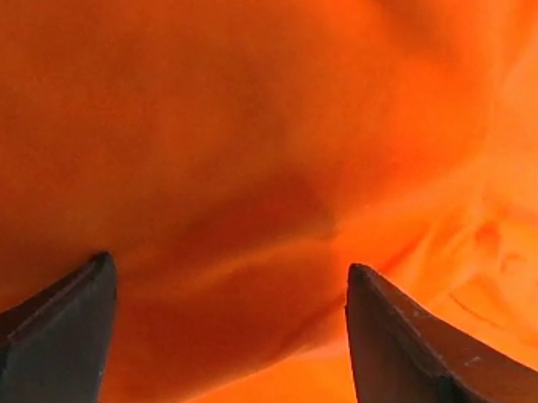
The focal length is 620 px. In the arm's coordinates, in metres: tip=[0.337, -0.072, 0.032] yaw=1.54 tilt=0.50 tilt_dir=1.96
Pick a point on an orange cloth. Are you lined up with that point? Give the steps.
Orange cloth: pixel (243, 57)
Going straight down, the gripper lands at: (221, 262)
Gap right in the picture: about 0.007 m
Gap up in the picture: about 0.053 m
Picture right, in the arm's axes = (cos(yaw), sin(yaw)) = (cos(1.54), sin(1.54)) = (0.031, 1.000)
Picture up, in the arm's axes = (-sin(yaw), cos(yaw)) = (-1.000, 0.031)
Move = gap right * picture right + gap up * picture up = 0.007 * (0.031, 1.000) + 0.053 * (-1.000, 0.031) = (-0.053, 0.009) m
New position = tip + move = (0.337, -0.072) + (-0.053, 0.009) = (0.284, -0.063) m
Distance to move = sqrt((-0.053)^2 + 0.009^2) = 0.054 m
Lined up (within 0.02 m)? 0.054 >= 0.02, so no
